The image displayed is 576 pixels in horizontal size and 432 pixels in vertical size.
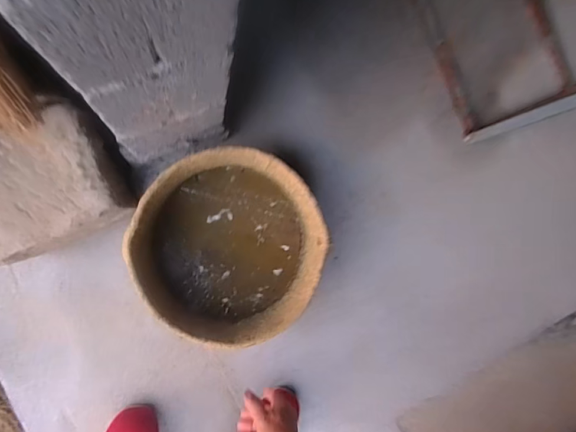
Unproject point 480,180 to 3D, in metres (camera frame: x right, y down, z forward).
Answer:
(0.500, -0.091, 1.021)

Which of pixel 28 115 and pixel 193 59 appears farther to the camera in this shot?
pixel 28 115

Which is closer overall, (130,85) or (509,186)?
(130,85)

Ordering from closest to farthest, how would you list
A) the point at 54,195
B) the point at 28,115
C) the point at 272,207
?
the point at 28,115 < the point at 54,195 < the point at 272,207

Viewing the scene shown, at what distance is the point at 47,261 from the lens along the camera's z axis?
0.86m

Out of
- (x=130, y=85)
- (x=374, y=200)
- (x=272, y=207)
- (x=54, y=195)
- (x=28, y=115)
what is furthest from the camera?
(x=374, y=200)

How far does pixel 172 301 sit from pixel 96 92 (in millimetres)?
503

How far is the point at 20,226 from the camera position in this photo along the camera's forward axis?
693 millimetres

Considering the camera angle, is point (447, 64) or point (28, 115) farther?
point (447, 64)

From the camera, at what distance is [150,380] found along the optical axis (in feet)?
2.85

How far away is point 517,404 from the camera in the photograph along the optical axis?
38.93 inches

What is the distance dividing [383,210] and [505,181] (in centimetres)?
33.8

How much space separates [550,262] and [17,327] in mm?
1257

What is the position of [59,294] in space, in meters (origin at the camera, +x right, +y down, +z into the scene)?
(-0.483, 0.166, 0.865)

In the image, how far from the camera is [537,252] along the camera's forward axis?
1.01 meters

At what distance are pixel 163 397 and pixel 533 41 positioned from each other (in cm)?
123.2

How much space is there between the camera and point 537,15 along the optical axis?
1.00 meters

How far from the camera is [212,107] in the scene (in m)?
0.63

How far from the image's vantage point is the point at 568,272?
101.3 cm

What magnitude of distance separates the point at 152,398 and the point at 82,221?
1.374 ft

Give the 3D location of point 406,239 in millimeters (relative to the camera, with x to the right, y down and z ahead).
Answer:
(302, 59, 1001)

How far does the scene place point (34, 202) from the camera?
0.70 metres

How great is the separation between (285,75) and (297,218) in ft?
1.02
